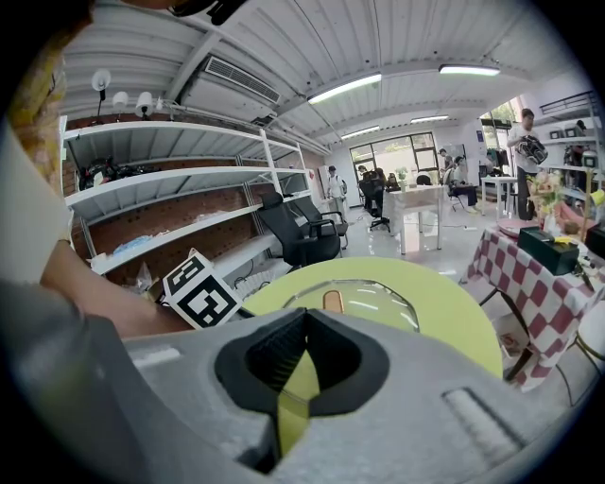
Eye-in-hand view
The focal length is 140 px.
Question: Please estimate how far the spot at x=366, y=141 lies from the spot at x=258, y=165. I need it in feet. No need to be exact.
Answer: 14 ft

Question: In the actual world, the spot at x=416, y=166 is how far from the spot at x=239, y=174, in feet? No need to be exact.
Answer: 19 ft

Question: Less than 4 ft between the lens and the spot at x=429, y=233?
Answer: no

